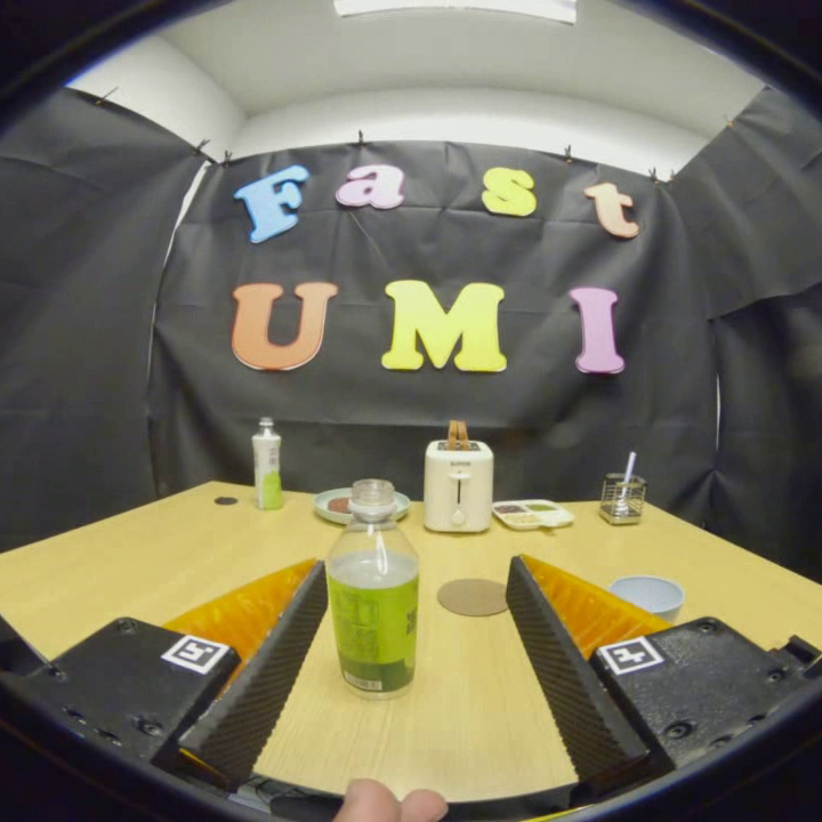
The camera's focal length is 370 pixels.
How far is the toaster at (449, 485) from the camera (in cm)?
64.1
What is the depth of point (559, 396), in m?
0.91
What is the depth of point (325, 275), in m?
0.94
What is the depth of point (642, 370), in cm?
92.1
